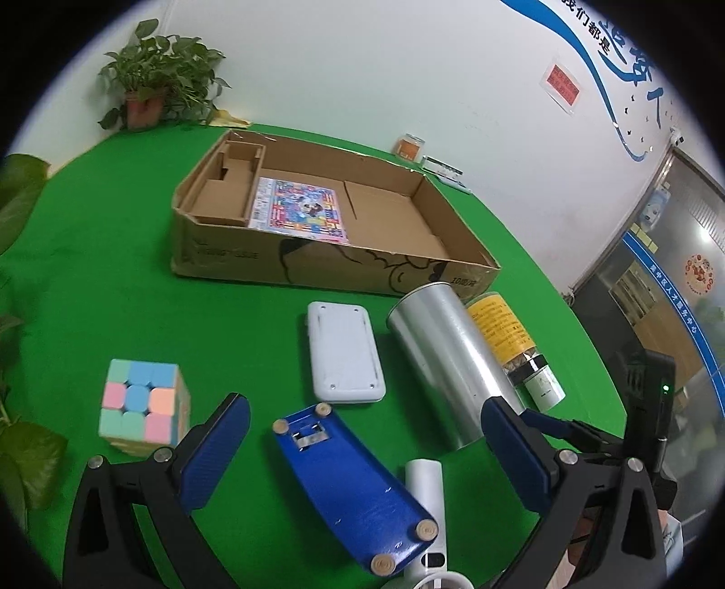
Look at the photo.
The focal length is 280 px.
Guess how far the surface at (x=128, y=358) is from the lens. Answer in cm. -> 19.3 cm.
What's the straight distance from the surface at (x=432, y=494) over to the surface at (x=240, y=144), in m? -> 0.545 m.
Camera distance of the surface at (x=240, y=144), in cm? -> 38.4 cm.
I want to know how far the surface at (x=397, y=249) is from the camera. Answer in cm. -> 43.5 cm.
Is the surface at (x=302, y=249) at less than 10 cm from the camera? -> No.
